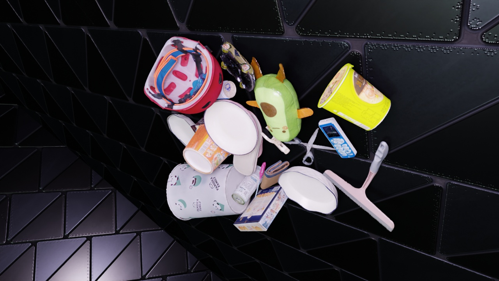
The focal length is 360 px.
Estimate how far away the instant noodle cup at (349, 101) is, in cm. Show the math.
Edges: (329, 81), (382, 121)
Real span ≈ 14.1 cm
Span in the image = √((382 − 329)² + (121 − 81)²) = 66 px
Depth = focal length × real span ÷ span in the image = 360 × 14.1 ÷ 66 = 76.9 cm
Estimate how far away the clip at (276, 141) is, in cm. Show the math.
Edges: (261, 131), (289, 152)
Real span ≈ 10.4 cm
Span in the image = √((289 − 261)² + (152 − 131)²) = 35 px
Depth = focal length × real span ÷ span in the image = 360 × 10.4 ÷ 35 = 107.0 cm
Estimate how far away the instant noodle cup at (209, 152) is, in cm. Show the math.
Edges: (190, 139), (218, 166)
Real span ≈ 13.2 cm
Span in the image = √((218 − 190)² + (166 − 139)²) = 39 px
Depth = focal length × real span ÷ span in the image = 360 × 13.2 ÷ 39 = 121.8 cm
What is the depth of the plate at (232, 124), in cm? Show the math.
Edges: (205, 127), (260, 127)
Real span ≈ 17.0 cm
Span in the image = 260 − 205 = 55 px
Depth = focal length × real span ÷ span in the image = 360 × 17.0 ÷ 55 = 111.3 cm
